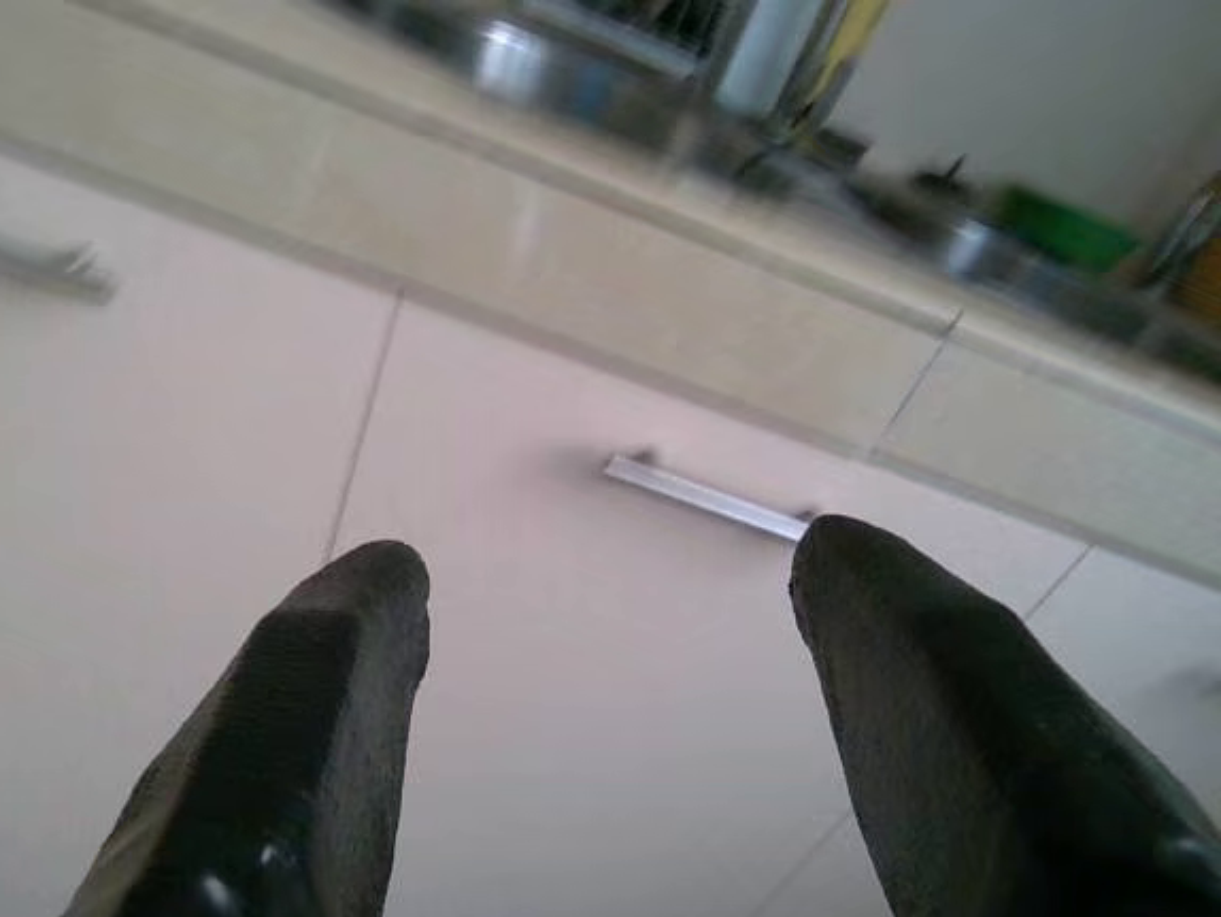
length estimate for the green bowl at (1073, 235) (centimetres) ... 12.6
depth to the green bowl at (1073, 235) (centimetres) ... 83.5
